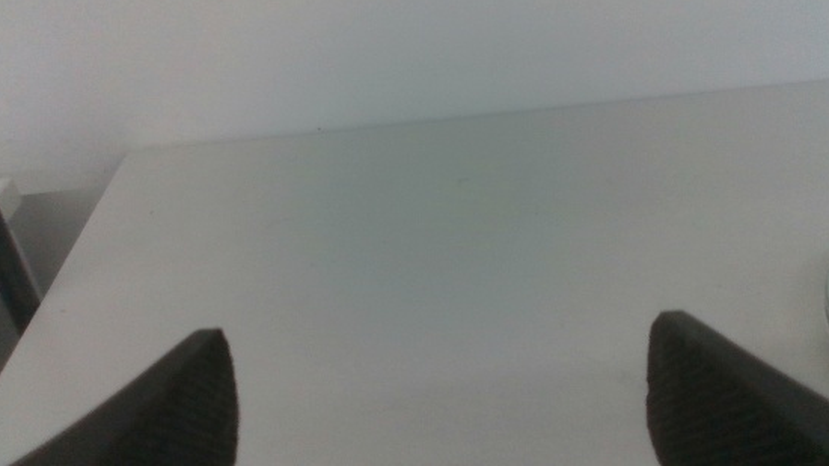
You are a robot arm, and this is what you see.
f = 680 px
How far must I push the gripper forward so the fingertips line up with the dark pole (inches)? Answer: 10.9
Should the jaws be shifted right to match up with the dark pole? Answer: No
